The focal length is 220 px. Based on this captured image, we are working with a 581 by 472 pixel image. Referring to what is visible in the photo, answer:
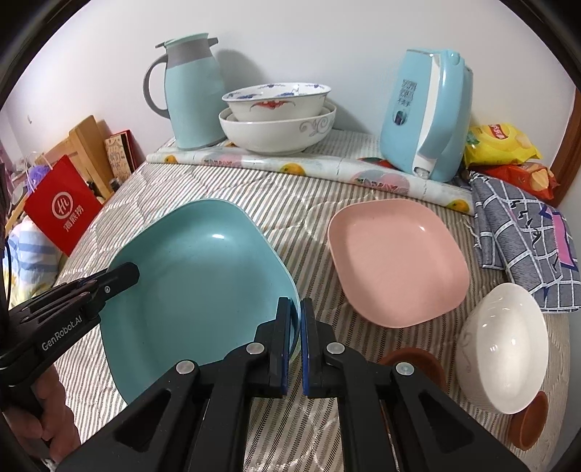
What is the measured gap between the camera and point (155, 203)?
1.005 feet

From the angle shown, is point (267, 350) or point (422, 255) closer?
point (267, 350)

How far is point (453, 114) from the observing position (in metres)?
0.164

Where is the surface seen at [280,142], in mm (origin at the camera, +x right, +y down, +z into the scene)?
(-21, -146, 288)

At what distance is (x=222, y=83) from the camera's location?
1.091 ft

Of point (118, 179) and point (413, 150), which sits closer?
point (413, 150)

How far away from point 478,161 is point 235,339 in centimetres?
42.6

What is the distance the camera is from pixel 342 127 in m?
0.415

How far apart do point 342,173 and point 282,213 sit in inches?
3.91

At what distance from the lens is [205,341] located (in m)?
0.137

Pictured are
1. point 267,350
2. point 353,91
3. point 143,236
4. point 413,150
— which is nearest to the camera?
point 267,350

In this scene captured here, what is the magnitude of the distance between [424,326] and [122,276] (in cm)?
26.6

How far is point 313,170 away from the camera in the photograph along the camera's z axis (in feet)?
0.966

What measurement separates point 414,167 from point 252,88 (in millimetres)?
326

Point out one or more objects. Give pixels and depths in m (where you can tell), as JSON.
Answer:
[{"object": "blue square plate", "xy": [196, 275], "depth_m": 0.158}, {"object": "pink square plate", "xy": [395, 261], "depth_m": 0.226}, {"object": "blue thermos jug", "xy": [192, 90], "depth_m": 0.296}, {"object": "blue kettle", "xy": [425, 112], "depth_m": 0.219}, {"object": "white bowl", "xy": [504, 348]}, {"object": "red bag", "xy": [62, 206]}]

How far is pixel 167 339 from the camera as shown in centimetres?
13.7

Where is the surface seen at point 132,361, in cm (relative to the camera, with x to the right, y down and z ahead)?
(-11.8, 8.3, 11.4)

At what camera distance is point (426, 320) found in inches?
6.90
